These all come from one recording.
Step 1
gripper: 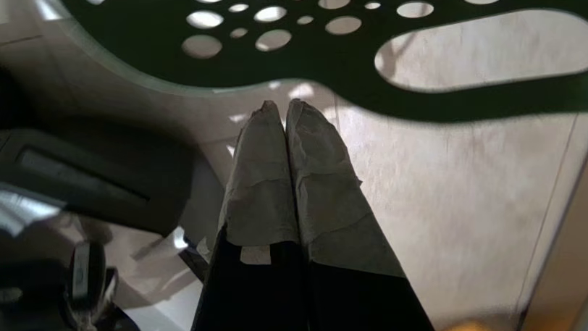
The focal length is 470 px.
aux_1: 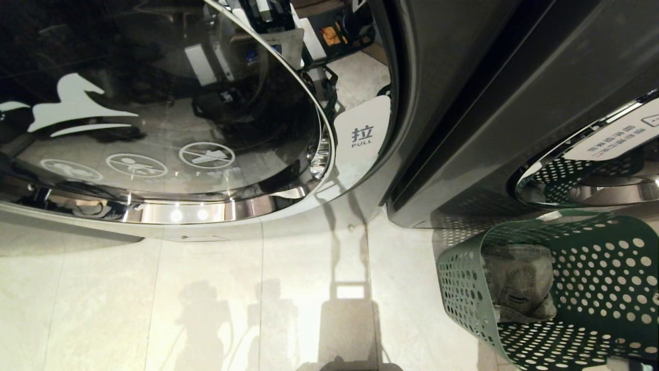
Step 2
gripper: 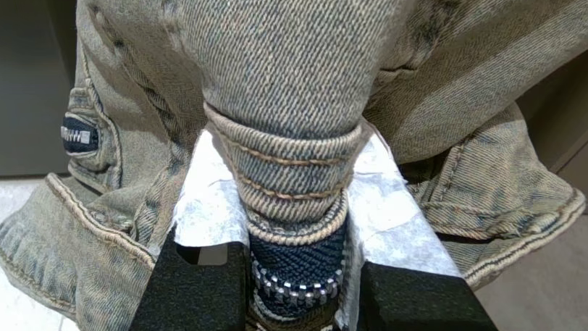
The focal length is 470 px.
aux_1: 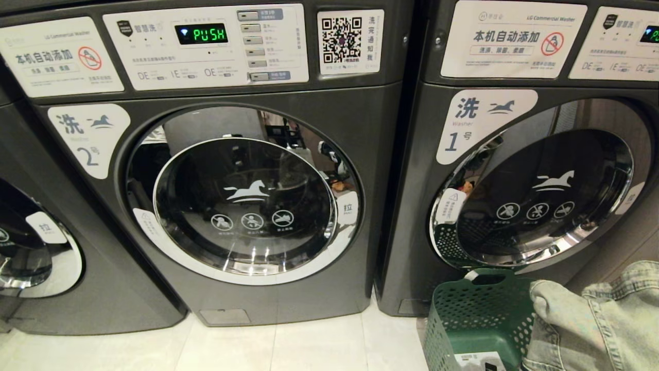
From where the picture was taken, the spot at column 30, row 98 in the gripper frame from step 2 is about 66.5 centimetres away.
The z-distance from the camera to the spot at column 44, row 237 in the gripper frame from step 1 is 40.4 centimetres.
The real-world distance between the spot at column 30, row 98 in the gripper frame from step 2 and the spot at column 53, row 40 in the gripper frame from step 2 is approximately 12.4 centimetres.
